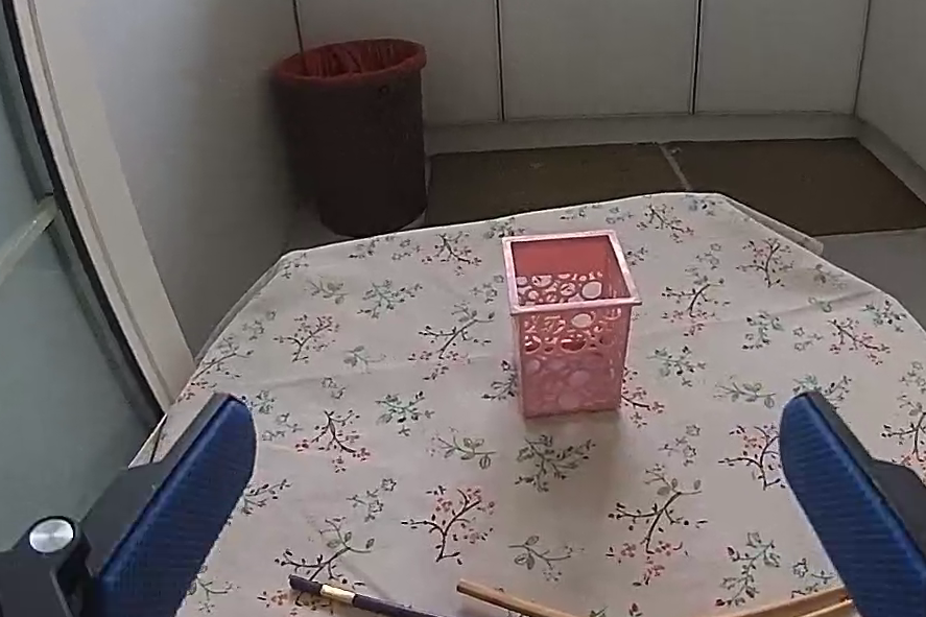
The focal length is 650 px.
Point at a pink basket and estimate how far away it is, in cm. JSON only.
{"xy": [570, 285], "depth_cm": 44.4}
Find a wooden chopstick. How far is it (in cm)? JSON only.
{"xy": [466, 587], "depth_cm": 30.6}
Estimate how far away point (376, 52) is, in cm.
115.9
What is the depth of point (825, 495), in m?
0.088
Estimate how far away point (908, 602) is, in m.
0.061
